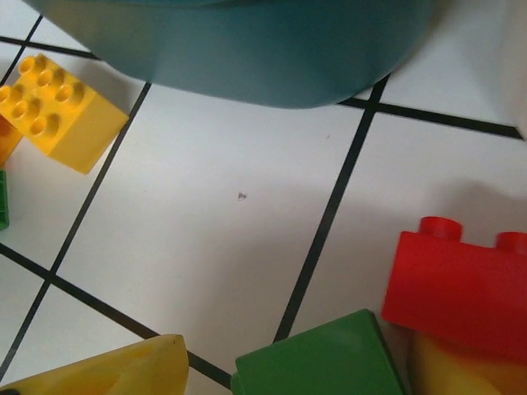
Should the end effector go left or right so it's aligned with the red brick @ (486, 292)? Right, judging by the image.
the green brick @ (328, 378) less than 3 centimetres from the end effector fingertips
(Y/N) Y
